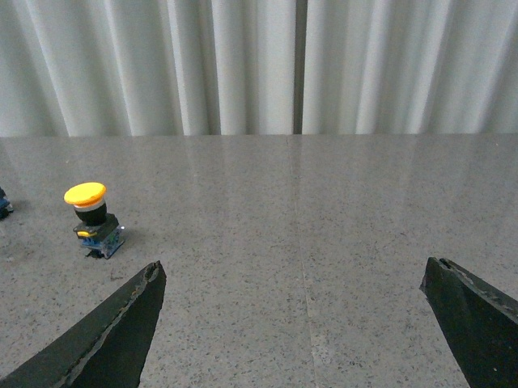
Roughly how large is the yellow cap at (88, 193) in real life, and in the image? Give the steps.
True size ≈ 3.8 cm
Edges: (64, 197), (104, 192)
Size in the image = √((104 − 64)² + (197 − 192)²) = 40 px
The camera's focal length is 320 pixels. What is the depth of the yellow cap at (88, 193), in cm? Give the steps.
Distance = focal length × true size / size in the image = 320 × 3.8 / 40 = 30.4 cm
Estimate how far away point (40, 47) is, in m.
0.631
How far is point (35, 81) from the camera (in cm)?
68.5
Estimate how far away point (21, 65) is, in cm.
66.2
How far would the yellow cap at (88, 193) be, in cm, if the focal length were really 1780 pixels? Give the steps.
Distance = focal length × true size / size in the image = 1780 × 3.8 / 40 = 169.1 cm
